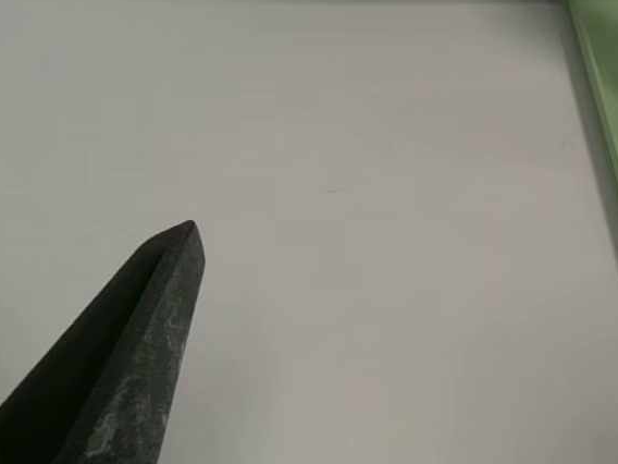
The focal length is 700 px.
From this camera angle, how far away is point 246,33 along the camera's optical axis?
1.351ft

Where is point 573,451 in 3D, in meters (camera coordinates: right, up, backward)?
(0.118, -0.098, -0.296)

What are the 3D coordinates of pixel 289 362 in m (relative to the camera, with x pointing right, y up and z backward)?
(-0.007, -0.059, -0.319)

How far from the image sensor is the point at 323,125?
1.251 feet

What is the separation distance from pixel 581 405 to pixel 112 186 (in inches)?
9.80

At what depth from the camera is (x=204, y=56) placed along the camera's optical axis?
403 mm

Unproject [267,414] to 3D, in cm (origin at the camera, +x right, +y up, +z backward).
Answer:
(-1.7, -7.9, -30.7)

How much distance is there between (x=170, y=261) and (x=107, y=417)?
35mm

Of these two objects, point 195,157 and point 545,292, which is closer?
point 545,292

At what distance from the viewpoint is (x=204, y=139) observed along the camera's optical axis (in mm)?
376

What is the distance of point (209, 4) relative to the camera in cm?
42.1

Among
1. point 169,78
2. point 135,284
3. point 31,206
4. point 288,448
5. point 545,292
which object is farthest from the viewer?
point 169,78

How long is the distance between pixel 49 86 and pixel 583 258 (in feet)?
0.96

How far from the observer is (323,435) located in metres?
0.30

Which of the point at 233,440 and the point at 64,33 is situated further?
the point at 64,33

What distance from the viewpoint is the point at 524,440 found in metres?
0.30

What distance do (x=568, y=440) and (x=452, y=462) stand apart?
5.5 centimetres

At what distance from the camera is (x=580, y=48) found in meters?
0.41

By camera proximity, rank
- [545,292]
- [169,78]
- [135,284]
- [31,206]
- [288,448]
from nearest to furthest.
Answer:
[135,284], [288,448], [545,292], [31,206], [169,78]

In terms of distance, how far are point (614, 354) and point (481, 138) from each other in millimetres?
135

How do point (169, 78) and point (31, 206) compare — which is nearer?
point (31, 206)

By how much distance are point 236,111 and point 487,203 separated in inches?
5.57

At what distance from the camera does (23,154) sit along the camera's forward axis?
372 mm
